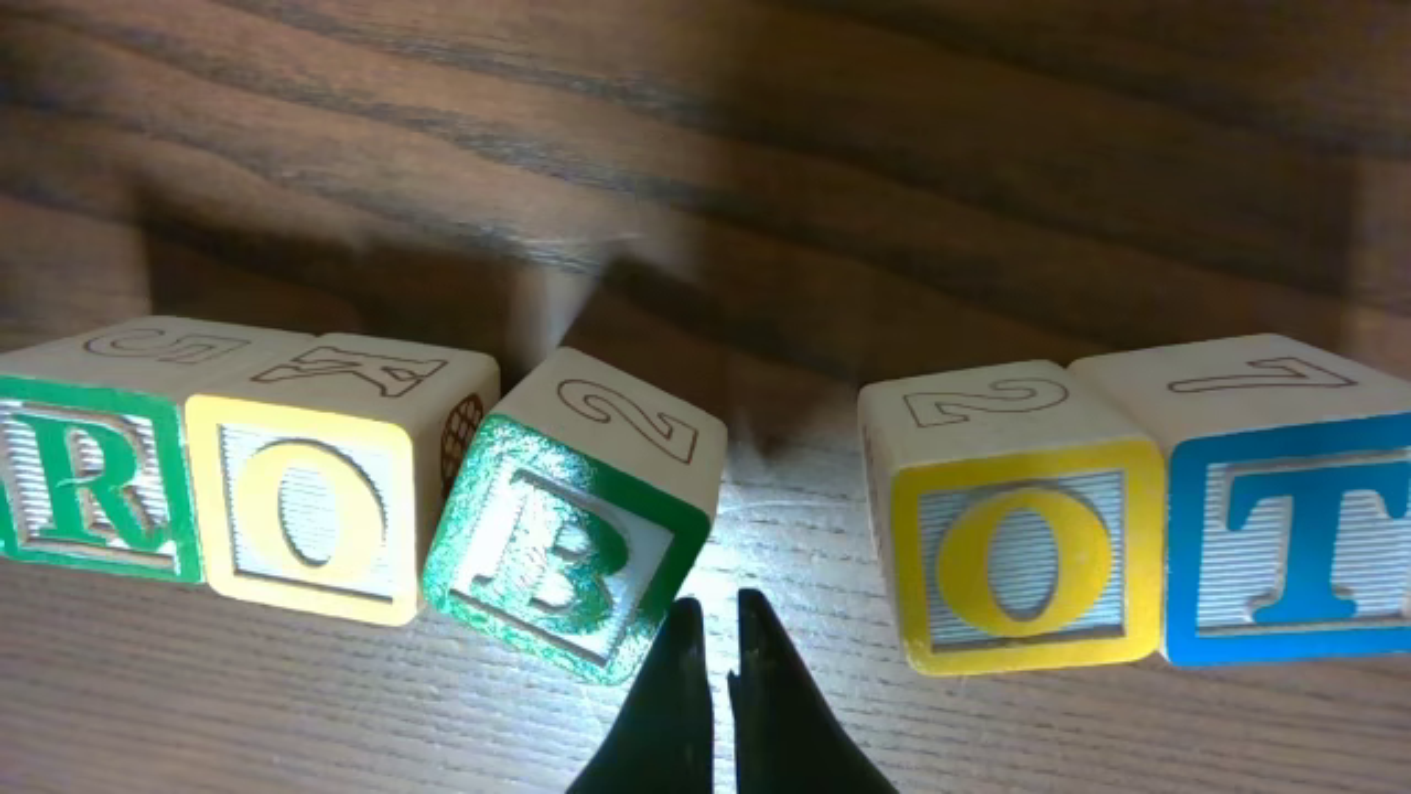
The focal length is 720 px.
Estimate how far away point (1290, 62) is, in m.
0.090
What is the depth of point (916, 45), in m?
0.093
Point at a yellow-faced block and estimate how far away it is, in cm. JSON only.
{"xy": [1017, 473], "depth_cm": 8.0}
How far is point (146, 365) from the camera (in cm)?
9.5
